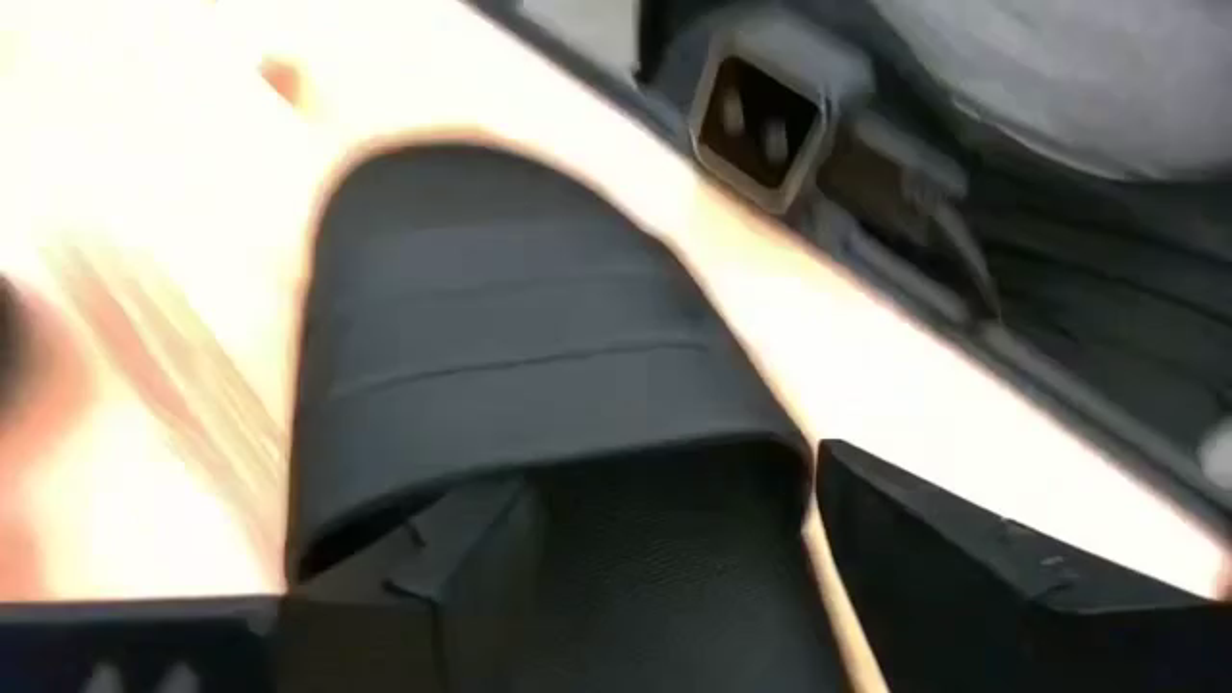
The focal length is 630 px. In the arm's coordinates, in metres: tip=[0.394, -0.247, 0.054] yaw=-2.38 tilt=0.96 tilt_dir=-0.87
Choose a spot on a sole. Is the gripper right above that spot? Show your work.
Sole: pixel (636, 578)
Where the gripper would land: (678, 461)
Offset right in the image ~ -0.005 m
Offset up in the image ~ -0.012 m
Image right, in the arm's axes = (cos(yaw), sin(yaw)) = (cos(-2.38), sin(-2.38)) = (-0.724, -0.690)
Image up, in the arm's axes = (-sin(yaw), cos(yaw)) = (0.690, -0.724)
Move = offset right * image right + offset up * image up = -0.005 * (-0.724, -0.690) + (-0.012) * (0.690, -0.724) = (-0.005, 0.012) m
Target = tip + move = (0.394, -0.247) + (-0.005, 0.012) = (0.389, -0.235) m
Distance to move = sqrt((-0.005)**2 + 0.012**2) = 0.013 m
Lined up (within 0.02 m)? 0.013 < 0.02, so yes
